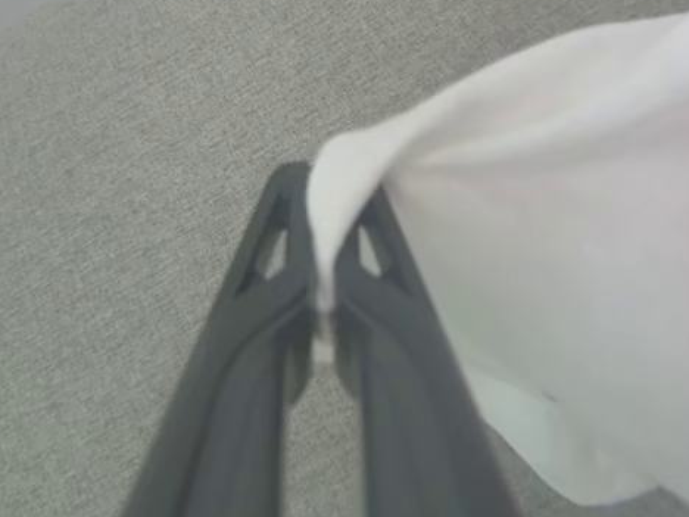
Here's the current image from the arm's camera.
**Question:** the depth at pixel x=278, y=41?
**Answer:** Around 0.260 meters

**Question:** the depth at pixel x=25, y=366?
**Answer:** Around 0.248 meters

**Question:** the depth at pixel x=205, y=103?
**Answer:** Around 0.259 meters

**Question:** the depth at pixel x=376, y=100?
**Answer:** Around 0.240 meters

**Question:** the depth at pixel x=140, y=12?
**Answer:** Around 0.285 meters

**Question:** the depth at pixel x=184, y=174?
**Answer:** Around 0.252 meters

